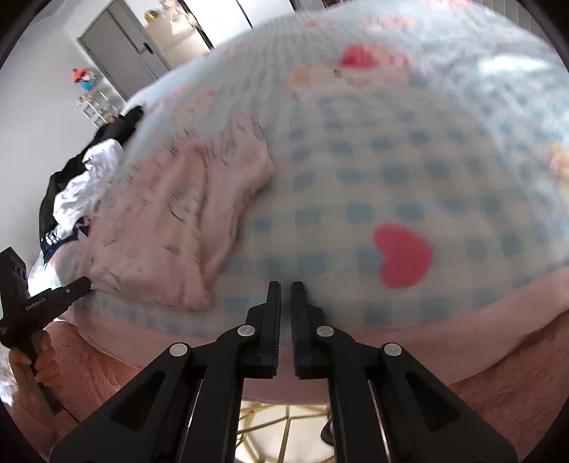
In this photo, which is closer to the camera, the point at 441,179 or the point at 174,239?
the point at 441,179

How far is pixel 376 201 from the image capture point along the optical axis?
0.12 m

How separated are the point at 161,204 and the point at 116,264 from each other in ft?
0.27

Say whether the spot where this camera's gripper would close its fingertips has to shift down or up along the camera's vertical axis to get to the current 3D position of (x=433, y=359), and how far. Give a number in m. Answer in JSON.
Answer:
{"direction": "down", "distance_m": 0.027}

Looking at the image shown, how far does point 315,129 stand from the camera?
0.578 feet

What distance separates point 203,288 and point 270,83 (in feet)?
1.04

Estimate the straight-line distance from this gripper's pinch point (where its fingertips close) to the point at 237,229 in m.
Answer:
0.06

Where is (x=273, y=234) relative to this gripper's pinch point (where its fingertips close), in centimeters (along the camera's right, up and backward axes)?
(-0.8, 3.5, -1.0)

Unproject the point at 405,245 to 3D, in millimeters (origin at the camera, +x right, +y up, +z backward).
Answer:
(66, -7, -105)

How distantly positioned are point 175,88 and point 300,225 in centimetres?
88.0

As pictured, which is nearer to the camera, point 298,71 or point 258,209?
point 258,209

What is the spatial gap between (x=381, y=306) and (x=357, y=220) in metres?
0.05

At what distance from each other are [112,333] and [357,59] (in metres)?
0.49

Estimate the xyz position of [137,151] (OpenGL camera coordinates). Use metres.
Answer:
(-0.332, 0.184, -0.394)

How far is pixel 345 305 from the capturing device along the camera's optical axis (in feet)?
0.34

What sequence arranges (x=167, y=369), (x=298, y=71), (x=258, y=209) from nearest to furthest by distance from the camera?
(x=167, y=369) → (x=258, y=209) → (x=298, y=71)

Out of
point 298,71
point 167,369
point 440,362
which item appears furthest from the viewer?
point 298,71

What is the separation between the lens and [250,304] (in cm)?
12.7

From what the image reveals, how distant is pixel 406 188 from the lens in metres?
0.12

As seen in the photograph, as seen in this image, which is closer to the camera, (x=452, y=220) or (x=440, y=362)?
(x=440, y=362)

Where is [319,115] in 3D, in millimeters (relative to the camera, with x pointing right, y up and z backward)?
(35, 113, -189)

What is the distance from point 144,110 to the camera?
0.68 meters

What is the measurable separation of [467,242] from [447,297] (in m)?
0.03

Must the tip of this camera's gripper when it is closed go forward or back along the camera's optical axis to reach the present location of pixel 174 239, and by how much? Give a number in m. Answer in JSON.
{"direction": "forward", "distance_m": 0.036}

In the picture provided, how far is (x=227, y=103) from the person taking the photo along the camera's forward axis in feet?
1.00

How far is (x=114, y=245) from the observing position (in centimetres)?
19.9

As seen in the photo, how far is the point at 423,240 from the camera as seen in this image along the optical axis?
0.10 m
